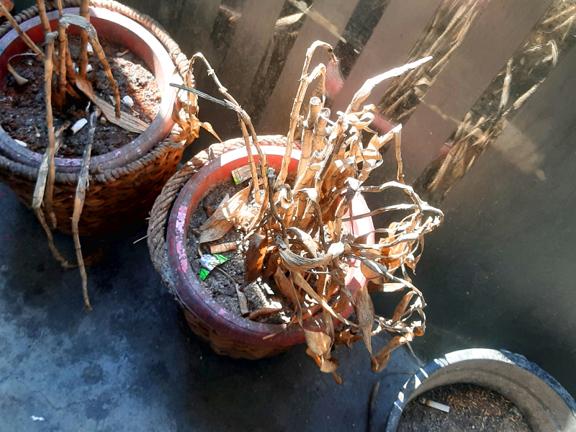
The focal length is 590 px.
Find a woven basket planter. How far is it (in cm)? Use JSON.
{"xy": [186, 280], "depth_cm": 69.1}
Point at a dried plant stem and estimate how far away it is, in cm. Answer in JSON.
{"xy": [81, 204], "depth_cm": 64.2}
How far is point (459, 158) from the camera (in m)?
0.77
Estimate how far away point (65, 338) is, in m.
0.84
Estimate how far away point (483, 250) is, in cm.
81.1
